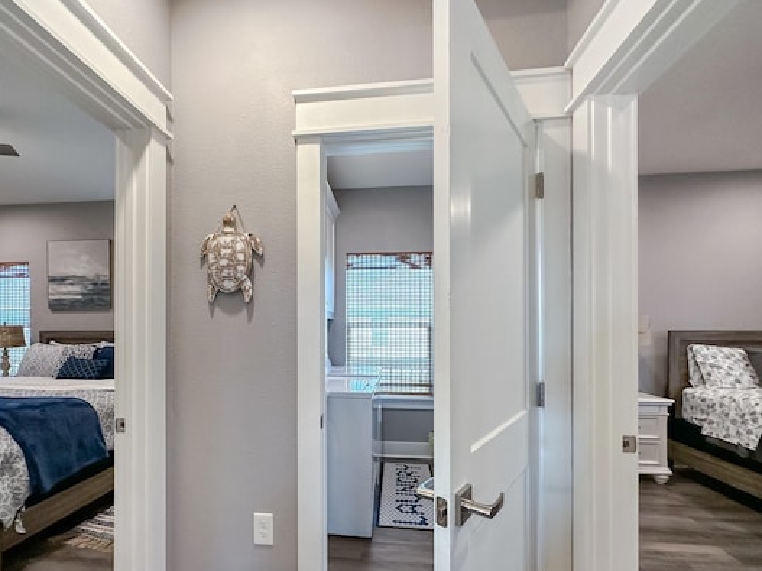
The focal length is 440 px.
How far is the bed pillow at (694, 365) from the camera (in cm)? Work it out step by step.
Edges: (693, 344), (696, 387)
Real size ~ 37.7 cm
Size in pixels = sqrt((696 - 693)**2 + (387 - 344)**2) = 43 px
Depth = focal length * real size / size in pixels = 440 * 37.7 / 43 = 385.8 cm
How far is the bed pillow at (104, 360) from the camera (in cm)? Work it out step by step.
Edges: (103, 345), (103, 379)
Real size ~ 32.4 cm
Size in pixels = 379 - 345 = 34 px
Depth = focal length * real size / size in pixels = 440 * 32.4 / 34 = 419.3 cm
